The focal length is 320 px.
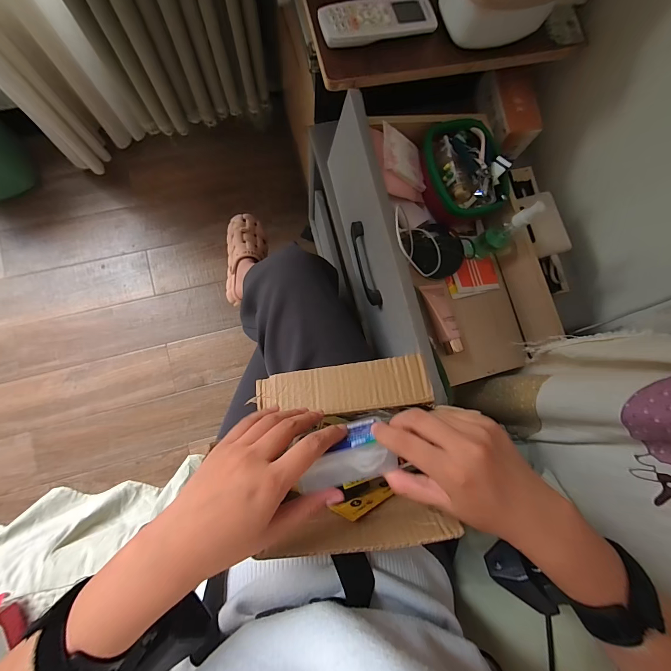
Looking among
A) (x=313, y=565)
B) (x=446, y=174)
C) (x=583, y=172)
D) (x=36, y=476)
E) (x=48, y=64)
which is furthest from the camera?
(x=36, y=476)

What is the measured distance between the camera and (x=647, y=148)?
1.493 feet

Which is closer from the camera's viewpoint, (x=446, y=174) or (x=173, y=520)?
(x=173, y=520)

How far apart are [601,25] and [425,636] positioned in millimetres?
803

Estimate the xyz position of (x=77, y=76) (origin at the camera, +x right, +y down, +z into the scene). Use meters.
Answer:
(-0.641, -0.642, 0.788)

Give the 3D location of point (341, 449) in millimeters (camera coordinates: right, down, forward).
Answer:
(5, 87, 244)

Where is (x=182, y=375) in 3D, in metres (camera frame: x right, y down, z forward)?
(-0.453, 0.118, 0.940)

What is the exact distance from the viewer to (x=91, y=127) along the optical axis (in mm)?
905

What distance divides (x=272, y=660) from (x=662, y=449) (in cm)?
39.6

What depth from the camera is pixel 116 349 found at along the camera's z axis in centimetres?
92.7

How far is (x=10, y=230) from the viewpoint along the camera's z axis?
3.092ft

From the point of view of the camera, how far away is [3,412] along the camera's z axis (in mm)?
885

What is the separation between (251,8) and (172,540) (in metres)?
0.94

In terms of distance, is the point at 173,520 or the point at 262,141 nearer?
the point at 173,520

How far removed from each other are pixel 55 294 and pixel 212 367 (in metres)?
0.51

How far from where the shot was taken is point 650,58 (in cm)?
43.4

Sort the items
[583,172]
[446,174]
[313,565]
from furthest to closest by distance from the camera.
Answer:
1. [583,172]
2. [446,174]
3. [313,565]

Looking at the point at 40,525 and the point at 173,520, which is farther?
the point at 40,525

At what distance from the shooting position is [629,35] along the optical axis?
1.472 feet

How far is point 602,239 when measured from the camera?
550 mm

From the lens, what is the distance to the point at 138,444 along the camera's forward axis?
2.966 feet

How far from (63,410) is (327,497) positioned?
39.45 inches

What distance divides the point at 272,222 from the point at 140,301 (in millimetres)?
469
